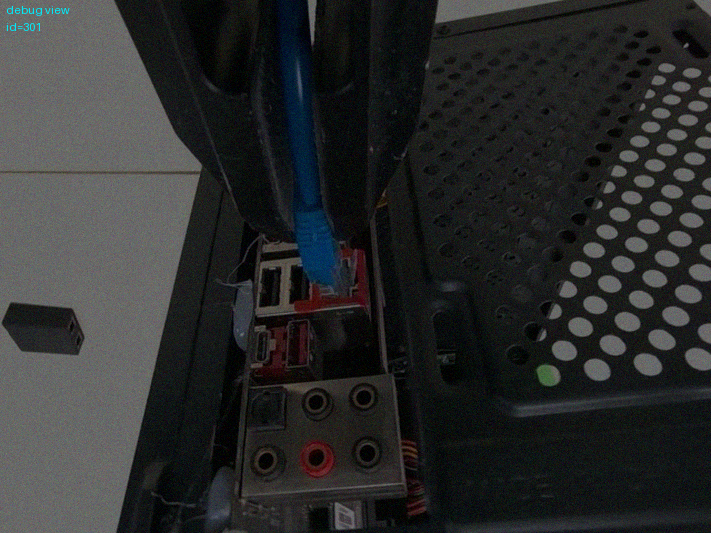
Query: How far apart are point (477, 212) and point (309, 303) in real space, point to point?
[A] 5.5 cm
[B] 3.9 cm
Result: [A] 5.5 cm
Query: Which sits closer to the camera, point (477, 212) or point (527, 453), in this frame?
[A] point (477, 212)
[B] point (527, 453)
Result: [B] point (527, 453)
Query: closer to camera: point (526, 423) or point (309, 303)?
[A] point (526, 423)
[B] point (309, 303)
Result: [A] point (526, 423)
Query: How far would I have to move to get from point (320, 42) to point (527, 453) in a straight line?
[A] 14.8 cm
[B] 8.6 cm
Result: [B] 8.6 cm
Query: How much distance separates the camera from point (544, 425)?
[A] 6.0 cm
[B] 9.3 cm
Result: [B] 9.3 cm
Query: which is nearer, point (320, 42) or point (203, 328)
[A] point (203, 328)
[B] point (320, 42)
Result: [B] point (320, 42)
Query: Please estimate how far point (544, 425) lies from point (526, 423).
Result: 0.4 cm
